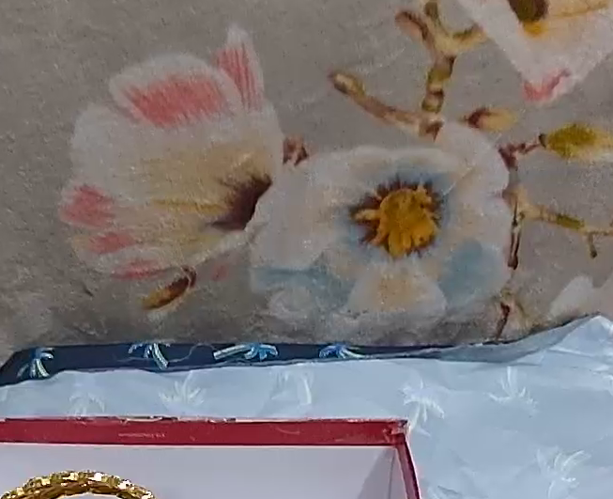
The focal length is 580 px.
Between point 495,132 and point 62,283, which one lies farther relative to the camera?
point 62,283

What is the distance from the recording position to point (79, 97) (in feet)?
1.26

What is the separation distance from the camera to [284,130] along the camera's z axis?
414 mm

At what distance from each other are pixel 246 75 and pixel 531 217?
0.811 ft

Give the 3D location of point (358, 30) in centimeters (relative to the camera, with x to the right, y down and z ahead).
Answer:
(4.0, -15.0, 38.0)

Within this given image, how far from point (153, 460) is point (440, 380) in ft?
0.78

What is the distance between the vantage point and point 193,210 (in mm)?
439

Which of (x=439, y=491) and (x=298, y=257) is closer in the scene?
(x=439, y=491)

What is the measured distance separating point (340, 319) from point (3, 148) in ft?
1.01

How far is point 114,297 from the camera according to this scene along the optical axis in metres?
0.48

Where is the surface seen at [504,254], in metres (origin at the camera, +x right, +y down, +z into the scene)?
(0.168, -0.003, 0.478)

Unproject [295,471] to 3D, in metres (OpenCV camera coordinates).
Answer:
(-0.005, 0.135, 0.341)

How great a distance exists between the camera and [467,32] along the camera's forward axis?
0.38 metres

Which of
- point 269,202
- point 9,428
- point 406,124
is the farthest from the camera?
point 269,202

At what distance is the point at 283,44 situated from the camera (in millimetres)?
382

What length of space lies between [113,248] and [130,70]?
5.85 inches

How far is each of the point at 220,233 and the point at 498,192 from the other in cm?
22.0

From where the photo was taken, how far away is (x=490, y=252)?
475 millimetres

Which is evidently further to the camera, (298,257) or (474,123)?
(298,257)

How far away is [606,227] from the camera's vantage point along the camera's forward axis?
0.45m

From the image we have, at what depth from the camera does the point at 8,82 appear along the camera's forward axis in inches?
14.63

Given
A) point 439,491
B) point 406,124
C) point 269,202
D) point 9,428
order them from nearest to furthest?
point 9,428 < point 439,491 < point 406,124 < point 269,202

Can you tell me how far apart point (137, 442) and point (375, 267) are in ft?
0.77
